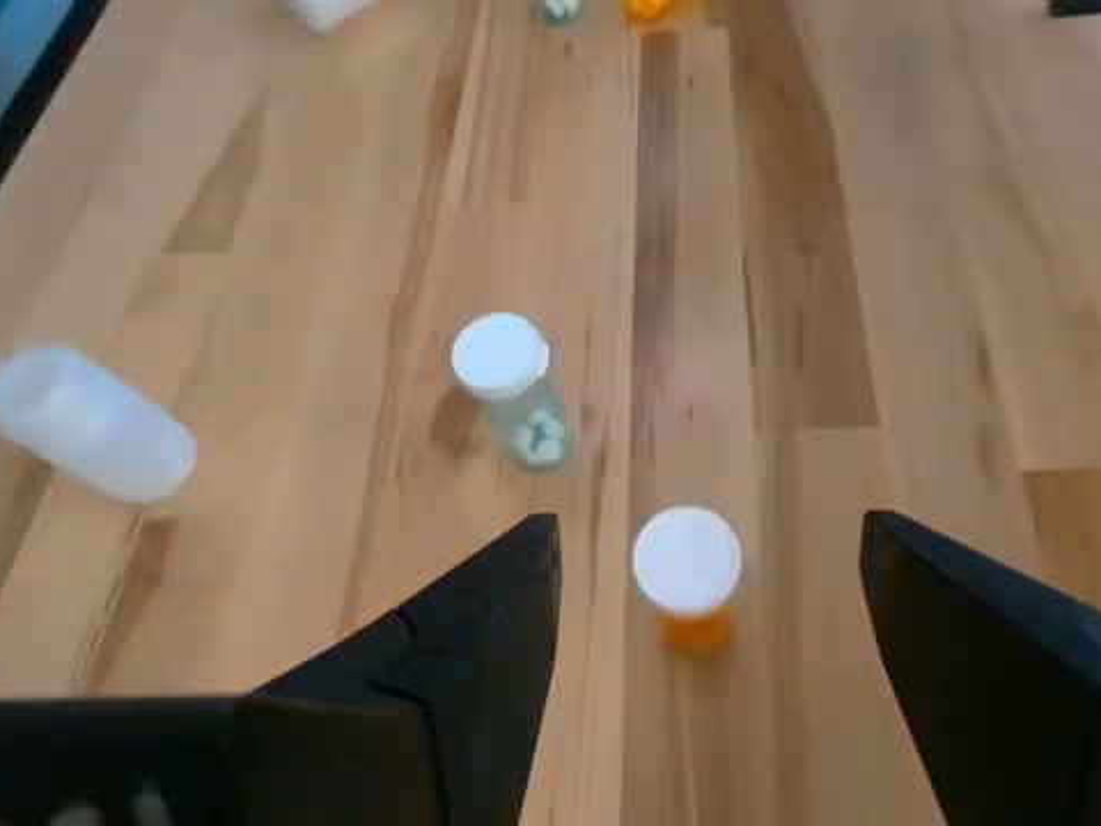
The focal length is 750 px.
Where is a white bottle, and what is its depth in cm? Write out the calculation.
Location: (90, 425)
Edges: (62, 469), (116, 376)
Span in pixels = √((116 − 62)² + (469 − 376)²) = 108 px
Real span ≈ 3.3 cm
Depth = focal length × real span / span in pixels = 750 × 3.3 / 108 = 22.9 cm
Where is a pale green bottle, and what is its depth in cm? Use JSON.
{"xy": [514, 384], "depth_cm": 20.9}
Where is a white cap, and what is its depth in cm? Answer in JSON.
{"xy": [686, 572], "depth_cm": 17.9}
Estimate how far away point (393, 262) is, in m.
0.312
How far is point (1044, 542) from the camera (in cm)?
23.6
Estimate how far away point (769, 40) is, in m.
0.364
